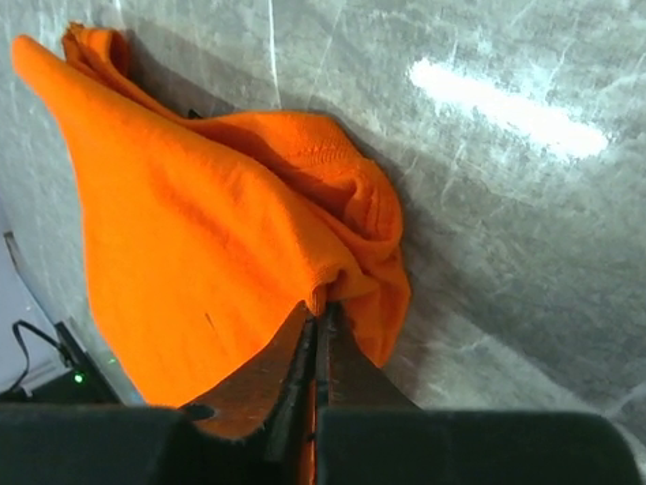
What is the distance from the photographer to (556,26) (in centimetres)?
9.9

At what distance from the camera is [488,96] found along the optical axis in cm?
11.5

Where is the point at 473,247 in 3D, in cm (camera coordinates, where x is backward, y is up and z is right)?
(-13.4, -0.1, 3.8)

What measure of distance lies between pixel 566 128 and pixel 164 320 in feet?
0.619

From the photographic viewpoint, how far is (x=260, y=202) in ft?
0.487

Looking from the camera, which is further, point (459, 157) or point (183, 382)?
point (183, 382)

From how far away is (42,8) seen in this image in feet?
1.013

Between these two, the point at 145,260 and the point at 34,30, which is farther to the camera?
the point at 34,30

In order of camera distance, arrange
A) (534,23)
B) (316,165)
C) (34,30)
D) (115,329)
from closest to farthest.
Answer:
(534,23) < (316,165) < (115,329) < (34,30)

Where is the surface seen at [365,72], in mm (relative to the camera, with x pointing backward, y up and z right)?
(-140, 44, 11)

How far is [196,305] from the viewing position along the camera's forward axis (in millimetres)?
204

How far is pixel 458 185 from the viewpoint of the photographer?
0.130 metres

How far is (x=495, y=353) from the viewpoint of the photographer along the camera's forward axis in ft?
0.466

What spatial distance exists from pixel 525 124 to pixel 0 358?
3.372 ft

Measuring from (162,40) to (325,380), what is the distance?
176 millimetres

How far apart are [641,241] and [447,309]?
58 millimetres

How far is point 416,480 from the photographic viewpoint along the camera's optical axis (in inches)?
1.22

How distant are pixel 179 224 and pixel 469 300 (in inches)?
3.90

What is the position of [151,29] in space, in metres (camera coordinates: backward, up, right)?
(-0.219, 0.087, -0.069)

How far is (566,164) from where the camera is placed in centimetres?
10.7

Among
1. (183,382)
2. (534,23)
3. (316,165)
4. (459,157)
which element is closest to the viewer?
(534,23)

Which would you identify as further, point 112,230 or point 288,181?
point 112,230

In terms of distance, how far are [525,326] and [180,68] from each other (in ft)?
0.531
